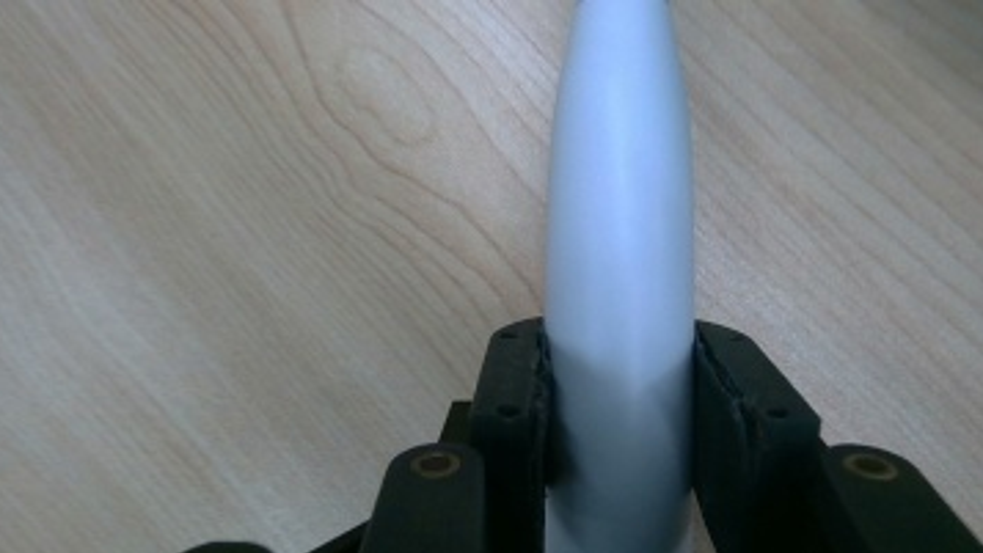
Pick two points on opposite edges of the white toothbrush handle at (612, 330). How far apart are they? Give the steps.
True size ≈ 2.2 cm
Edge pixels: (546, 330), (692, 330)
Size in pixels = 692 − 546 = 146 px
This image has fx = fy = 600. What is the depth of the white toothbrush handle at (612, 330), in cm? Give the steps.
Distance from the camera = focal length × true size / size in pixels = 600 × 2.2 / 146 = 9.0 cm
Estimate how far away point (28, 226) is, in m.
0.12
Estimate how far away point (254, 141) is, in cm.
12.0
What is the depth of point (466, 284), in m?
0.12
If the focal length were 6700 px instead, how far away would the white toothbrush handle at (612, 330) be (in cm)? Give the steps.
Distance from the camera = focal length × true size / size in pixels = 6700 × 2.2 / 146 = 101.0 cm
